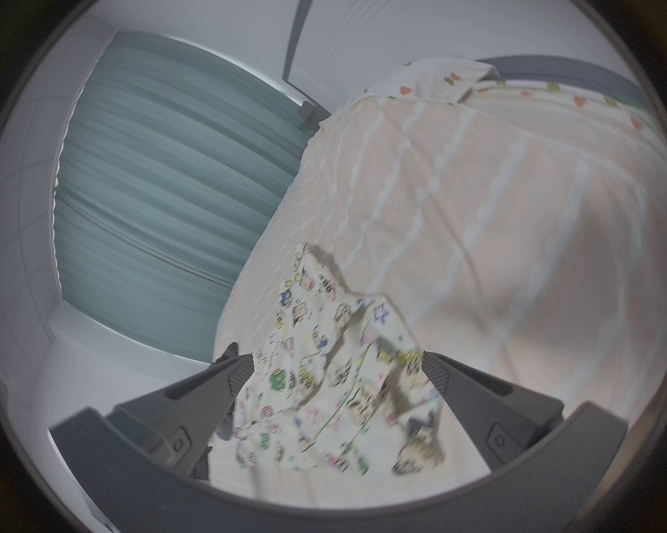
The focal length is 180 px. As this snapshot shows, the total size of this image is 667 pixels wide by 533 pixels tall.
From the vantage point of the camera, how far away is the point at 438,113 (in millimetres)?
176

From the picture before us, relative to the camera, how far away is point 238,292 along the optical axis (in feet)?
3.70

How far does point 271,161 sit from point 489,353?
5.391ft

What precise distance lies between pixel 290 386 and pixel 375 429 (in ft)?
0.70

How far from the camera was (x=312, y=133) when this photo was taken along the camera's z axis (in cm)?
126.6

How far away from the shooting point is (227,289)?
67.66 inches

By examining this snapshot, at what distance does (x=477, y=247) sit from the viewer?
14.1 centimetres

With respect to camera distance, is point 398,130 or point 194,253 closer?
point 398,130

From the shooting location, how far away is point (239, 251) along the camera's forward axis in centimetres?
158.9

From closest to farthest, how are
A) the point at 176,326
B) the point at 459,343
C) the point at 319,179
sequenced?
the point at 459,343 < the point at 319,179 < the point at 176,326

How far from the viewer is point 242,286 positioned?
1.08 m

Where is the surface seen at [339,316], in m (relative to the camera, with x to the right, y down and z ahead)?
(0.009, 0.068, 0.238)

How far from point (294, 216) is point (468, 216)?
0.65m

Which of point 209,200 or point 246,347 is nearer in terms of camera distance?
point 246,347

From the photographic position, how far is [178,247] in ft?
4.43

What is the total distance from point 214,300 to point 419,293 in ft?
6.97

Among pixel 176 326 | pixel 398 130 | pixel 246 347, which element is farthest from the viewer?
pixel 176 326

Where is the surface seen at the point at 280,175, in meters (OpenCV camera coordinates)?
(-0.439, -0.766, 1.387)

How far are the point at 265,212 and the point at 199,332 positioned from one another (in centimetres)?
174.9

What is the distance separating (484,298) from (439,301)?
1.74 inches

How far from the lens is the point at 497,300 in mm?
115

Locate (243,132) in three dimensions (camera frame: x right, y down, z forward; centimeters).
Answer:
(-69.8, -104.8, 110.6)

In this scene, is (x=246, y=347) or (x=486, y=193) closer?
(x=486, y=193)
